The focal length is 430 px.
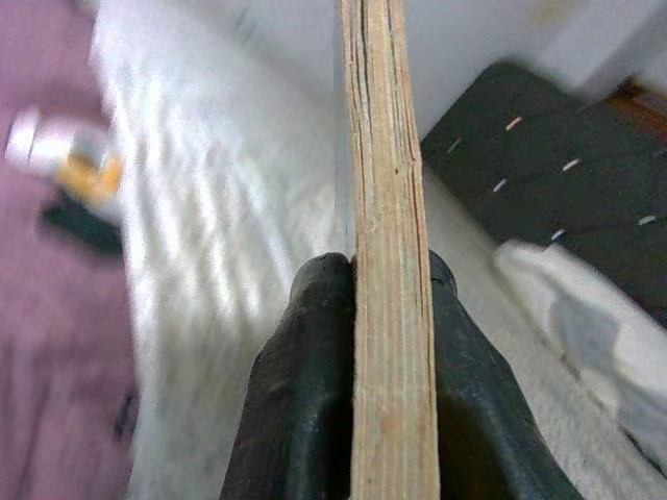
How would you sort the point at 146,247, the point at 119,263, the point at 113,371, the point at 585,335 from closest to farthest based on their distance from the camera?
the point at 113,371, the point at 119,263, the point at 146,247, the point at 585,335

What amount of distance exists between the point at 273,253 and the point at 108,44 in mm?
373

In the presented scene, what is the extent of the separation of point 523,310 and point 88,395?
2.979ft

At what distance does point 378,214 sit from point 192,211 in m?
0.339

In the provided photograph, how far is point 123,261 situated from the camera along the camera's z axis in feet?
0.866

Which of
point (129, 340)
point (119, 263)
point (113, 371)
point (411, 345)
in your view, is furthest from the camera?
point (119, 263)

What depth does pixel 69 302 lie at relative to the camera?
20.7cm

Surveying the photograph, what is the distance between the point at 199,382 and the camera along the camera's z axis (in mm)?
242

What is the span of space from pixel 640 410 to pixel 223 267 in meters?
0.873

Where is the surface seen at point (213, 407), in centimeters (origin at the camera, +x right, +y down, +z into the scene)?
(-6.8, 8.8, 23.4)

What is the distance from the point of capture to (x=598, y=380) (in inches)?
34.21

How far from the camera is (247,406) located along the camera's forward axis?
0.206 feet

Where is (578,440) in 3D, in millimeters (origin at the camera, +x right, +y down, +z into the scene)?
(324, 254, 560)

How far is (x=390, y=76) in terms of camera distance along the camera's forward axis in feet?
0.243

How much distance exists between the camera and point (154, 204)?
13.75 inches

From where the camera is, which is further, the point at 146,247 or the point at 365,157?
the point at 146,247

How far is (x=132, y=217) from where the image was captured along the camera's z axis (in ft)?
1.026

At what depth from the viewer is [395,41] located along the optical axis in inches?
3.13

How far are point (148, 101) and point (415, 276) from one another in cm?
51.3

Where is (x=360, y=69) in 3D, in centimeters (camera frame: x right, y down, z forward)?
(0.4, -3.1, 7.2)

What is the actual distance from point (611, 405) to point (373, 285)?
1.001 meters

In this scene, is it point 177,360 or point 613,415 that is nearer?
point 177,360

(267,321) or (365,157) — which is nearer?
(365,157)
